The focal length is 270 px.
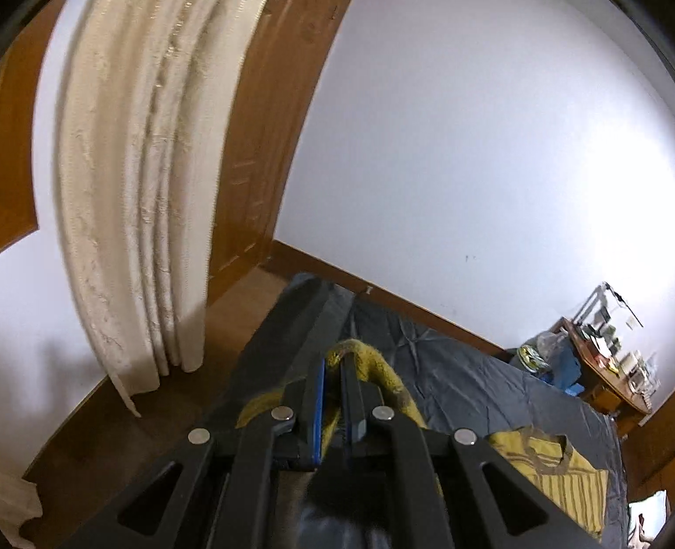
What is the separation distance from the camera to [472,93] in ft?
3.79

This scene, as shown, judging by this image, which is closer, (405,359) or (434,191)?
(405,359)

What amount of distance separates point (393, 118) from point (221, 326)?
4.894ft

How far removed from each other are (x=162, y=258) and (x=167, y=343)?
0.36 meters

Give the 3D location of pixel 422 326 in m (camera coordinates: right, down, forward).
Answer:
(0.177, 0.105, 0.533)

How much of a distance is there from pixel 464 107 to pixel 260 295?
1649mm

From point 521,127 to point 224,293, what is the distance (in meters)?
2.02

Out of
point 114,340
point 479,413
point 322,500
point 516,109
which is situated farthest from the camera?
point 516,109

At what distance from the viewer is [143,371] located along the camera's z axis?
0.72 m

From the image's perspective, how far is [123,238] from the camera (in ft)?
1.64

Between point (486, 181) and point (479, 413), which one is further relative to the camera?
point (486, 181)

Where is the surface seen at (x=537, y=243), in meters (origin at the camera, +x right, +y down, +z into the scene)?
(1.284, -0.221, 1.372)

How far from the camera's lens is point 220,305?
4.469 ft

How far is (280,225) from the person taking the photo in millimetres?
1846

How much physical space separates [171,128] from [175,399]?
957 mm

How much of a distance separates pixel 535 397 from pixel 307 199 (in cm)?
161.5

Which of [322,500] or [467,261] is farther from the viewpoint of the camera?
[467,261]

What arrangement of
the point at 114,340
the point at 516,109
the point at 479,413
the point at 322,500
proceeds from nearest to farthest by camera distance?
the point at 322,500
the point at 479,413
the point at 114,340
the point at 516,109

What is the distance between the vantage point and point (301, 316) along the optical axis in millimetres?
447

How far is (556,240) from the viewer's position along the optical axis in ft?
4.32

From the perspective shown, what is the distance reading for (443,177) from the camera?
4.672 ft

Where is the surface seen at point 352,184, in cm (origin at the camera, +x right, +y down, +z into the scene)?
(9.4, -55.4, 159.7)

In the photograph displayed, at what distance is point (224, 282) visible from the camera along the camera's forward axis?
1.41 metres
